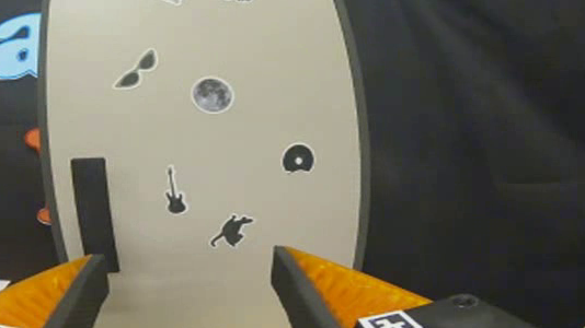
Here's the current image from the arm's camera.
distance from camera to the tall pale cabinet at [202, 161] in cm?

36 cm

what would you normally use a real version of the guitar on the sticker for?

playing music

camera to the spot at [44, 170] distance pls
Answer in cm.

29 cm

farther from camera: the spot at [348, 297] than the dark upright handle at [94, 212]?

no

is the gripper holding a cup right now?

no, it's not

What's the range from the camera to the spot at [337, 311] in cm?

11 cm

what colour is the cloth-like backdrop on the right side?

the backdrop on the right is black.

